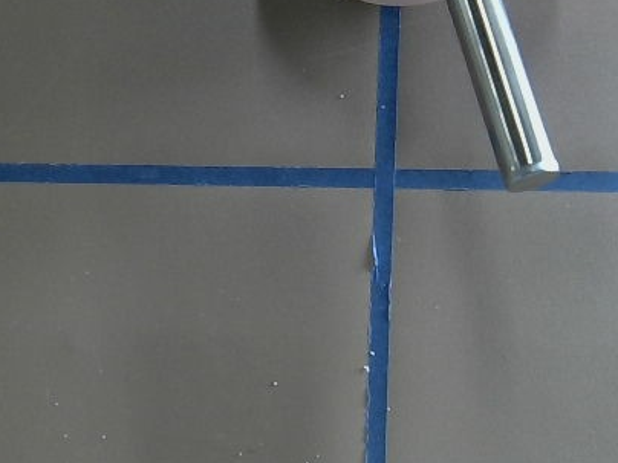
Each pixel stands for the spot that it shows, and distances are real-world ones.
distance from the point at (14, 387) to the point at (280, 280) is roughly 5.8 inches
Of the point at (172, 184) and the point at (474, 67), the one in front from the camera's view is the point at (474, 67).
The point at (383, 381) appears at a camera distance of 13.6 inches.
